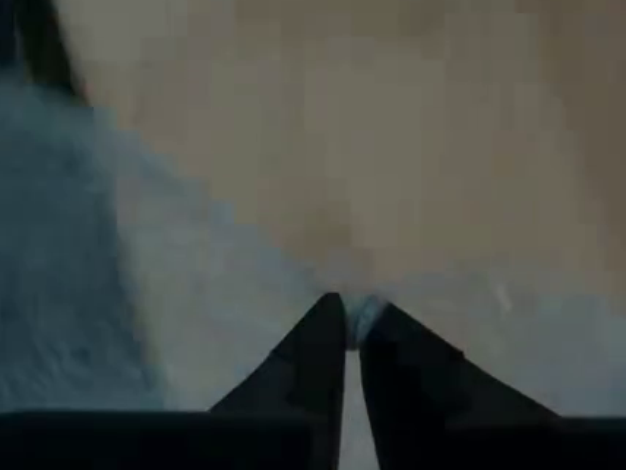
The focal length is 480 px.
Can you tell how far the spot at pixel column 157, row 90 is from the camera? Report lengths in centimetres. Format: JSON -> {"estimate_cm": 29.6}
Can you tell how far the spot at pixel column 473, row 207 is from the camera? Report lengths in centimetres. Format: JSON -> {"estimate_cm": 28.2}
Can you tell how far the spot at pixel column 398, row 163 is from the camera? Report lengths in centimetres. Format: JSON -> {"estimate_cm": 28.6}
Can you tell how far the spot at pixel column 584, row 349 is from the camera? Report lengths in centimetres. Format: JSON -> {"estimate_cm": 26.8}
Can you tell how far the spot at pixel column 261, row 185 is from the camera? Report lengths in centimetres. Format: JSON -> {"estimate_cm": 28.5}
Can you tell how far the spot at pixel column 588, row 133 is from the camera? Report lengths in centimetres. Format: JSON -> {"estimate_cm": 28.7}
